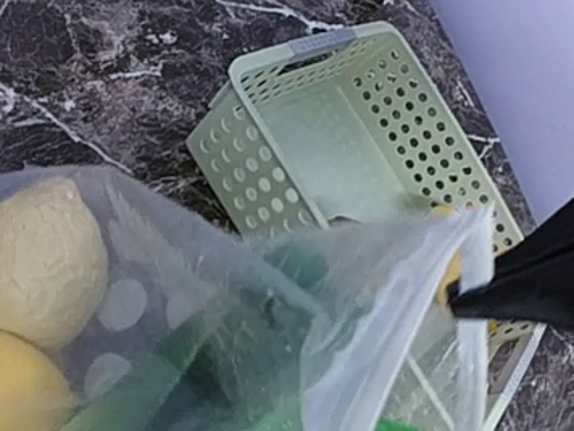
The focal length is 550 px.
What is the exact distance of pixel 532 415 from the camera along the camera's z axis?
1.692 ft

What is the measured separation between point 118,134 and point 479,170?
296mm

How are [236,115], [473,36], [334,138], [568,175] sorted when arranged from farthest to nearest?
[473,36] > [568,175] > [334,138] > [236,115]

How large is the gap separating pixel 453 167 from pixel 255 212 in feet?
0.67

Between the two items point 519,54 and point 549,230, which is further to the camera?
point 519,54

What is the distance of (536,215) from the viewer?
74.7 cm

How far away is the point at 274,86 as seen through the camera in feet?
1.32

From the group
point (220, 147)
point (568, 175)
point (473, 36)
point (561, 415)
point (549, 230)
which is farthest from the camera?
point (473, 36)

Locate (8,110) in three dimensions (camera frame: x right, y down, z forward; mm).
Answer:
(-173, -65, 310)

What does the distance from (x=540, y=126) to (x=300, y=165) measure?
17.80 inches

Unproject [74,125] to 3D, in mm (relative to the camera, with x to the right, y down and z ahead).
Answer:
(-137, -58, 336)

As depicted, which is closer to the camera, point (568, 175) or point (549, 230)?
point (549, 230)

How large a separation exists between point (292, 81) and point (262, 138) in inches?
4.66

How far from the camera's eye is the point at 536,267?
0.18m

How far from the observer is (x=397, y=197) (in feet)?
1.63

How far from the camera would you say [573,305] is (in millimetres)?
193

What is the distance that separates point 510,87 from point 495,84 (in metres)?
0.02

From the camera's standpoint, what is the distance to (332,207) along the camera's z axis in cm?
44.5

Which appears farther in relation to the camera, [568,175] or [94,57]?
[568,175]

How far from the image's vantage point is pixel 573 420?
0.56 metres

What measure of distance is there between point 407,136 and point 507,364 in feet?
0.71

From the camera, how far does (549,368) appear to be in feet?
1.85

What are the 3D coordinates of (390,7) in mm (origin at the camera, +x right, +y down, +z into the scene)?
(127, -260, 648)
